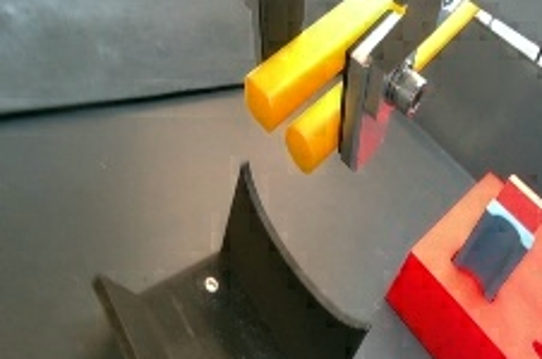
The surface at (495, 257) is 75 millimetres above the table.
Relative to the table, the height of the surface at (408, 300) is 17 millimetres.
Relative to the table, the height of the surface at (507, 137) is 63 millimetres.
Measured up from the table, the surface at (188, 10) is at 55 millimetres.
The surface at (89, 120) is 0 millimetres above the table.
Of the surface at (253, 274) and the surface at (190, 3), the surface at (253, 274) is lower.
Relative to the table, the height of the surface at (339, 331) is 59 millimetres.
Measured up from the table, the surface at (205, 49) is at 31 millimetres.
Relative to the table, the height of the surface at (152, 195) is 0 millimetres.
